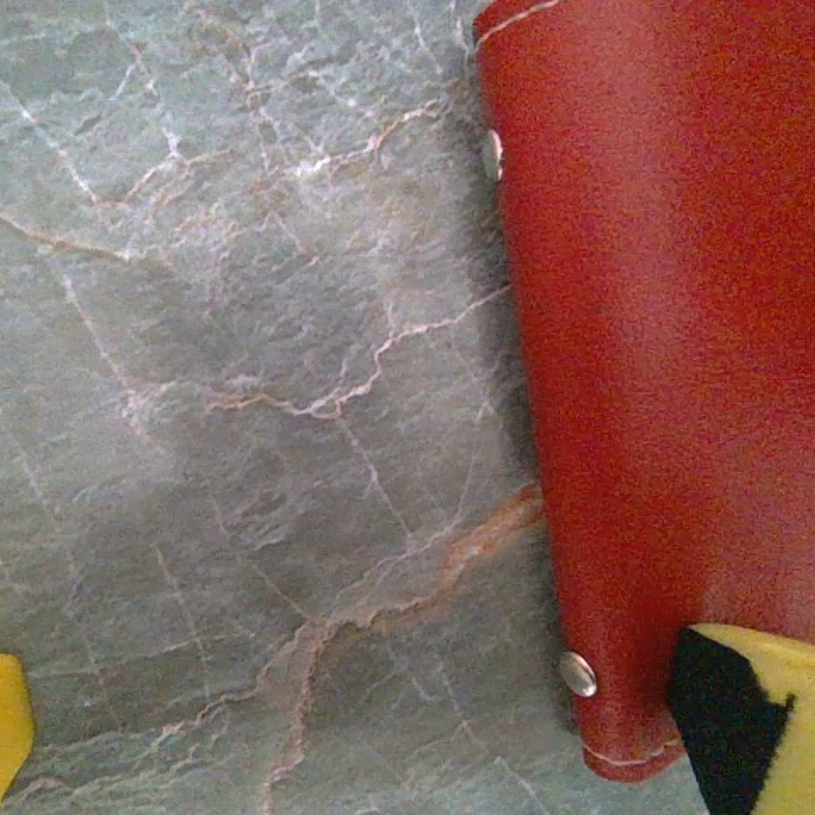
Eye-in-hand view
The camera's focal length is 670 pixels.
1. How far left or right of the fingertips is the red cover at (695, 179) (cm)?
right 4.1
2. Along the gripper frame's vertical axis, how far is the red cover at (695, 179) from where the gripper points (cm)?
up 6.2
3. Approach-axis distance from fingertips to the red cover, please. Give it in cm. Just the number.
1.4
